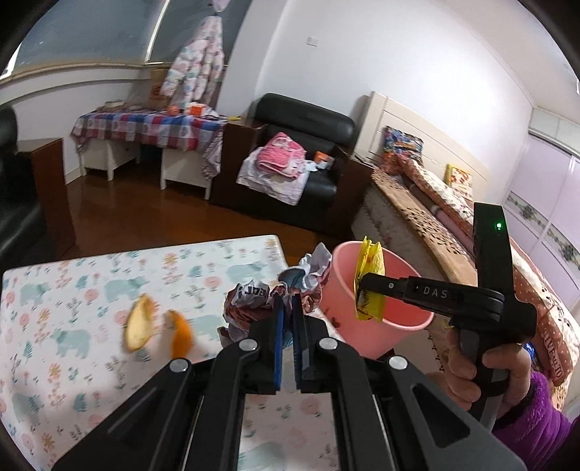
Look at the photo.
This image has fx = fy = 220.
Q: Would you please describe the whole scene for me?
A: This is an indoor room with a dark brown floor and pale walls, seen over a table covered with a patterned cloth. A hand in a purple sleeve holds a black gripping tool beside a pink tub, and crumpled items lie on the table. Behind are dark seats, a table with a checked cover and a bed with patterned bedding.
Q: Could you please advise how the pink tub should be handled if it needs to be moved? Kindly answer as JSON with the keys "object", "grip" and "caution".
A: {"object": "pink tub", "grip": "hold the rim firmly and keep the tub upright", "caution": "move it slowly so that nothing inside tips out"}
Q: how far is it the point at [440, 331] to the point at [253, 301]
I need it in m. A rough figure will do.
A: Roughly 0.7 metres in a straight line.
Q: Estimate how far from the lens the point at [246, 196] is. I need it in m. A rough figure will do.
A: About 1.3 metres.
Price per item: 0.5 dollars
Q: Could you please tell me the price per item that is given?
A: The price per item is 0.5 dollars.
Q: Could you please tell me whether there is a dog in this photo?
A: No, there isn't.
